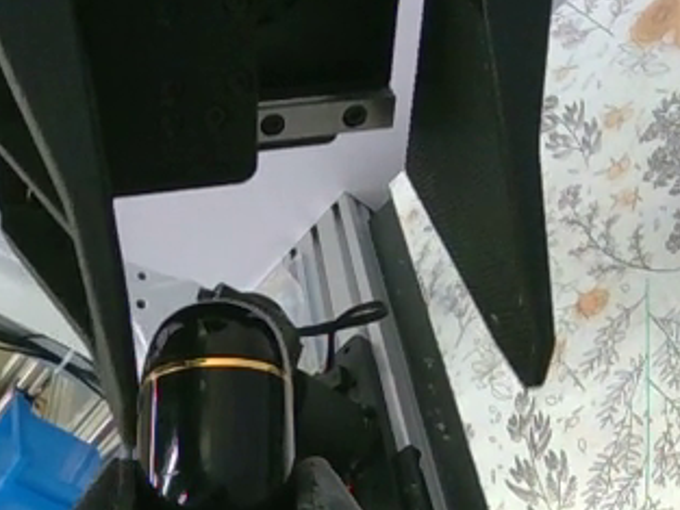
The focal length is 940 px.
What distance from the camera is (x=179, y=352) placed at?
128mm

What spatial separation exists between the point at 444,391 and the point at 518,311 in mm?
422

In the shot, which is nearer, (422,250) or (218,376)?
(218,376)

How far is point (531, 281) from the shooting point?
17.3 cm

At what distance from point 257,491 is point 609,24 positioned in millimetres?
618

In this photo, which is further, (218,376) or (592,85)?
(592,85)

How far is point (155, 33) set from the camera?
196 millimetres

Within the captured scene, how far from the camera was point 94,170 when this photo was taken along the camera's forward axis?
15.7 cm

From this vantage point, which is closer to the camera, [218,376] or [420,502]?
[218,376]

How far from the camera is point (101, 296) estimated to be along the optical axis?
0.507 ft

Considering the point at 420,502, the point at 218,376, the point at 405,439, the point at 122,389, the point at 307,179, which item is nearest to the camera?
the point at 218,376

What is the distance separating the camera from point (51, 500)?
0.85 metres

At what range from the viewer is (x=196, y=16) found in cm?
19.6

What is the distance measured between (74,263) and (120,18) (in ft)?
0.17

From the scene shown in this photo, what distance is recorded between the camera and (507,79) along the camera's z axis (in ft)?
0.58

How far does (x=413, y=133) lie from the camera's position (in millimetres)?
217

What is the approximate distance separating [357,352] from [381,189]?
23.4cm

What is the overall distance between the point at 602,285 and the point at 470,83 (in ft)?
1.21

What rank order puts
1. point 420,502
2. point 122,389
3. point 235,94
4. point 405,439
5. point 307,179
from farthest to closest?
point 307,179
point 405,439
point 420,502
point 235,94
point 122,389

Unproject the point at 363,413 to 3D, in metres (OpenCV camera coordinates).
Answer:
(0.014, 0.104, 0.614)

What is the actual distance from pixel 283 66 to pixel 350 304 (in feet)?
1.72

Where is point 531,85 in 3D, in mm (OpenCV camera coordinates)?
(34, -30, 179)

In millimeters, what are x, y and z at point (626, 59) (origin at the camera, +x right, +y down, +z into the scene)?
(179, -122, 638)
